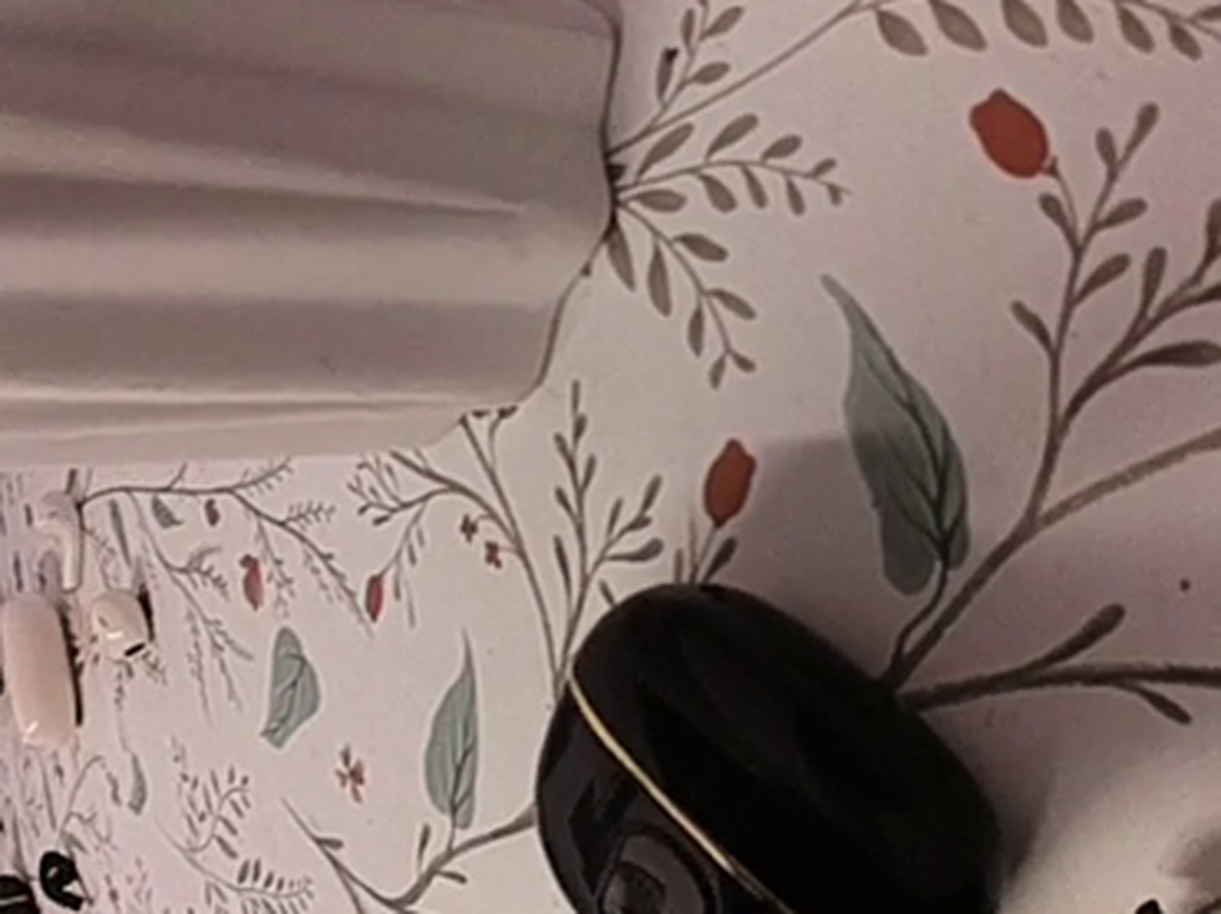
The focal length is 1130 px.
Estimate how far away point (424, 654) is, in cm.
16.9
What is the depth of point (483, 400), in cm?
14.3
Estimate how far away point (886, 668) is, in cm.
11.4
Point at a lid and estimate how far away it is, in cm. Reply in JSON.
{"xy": [826, 793], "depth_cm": 9.7}
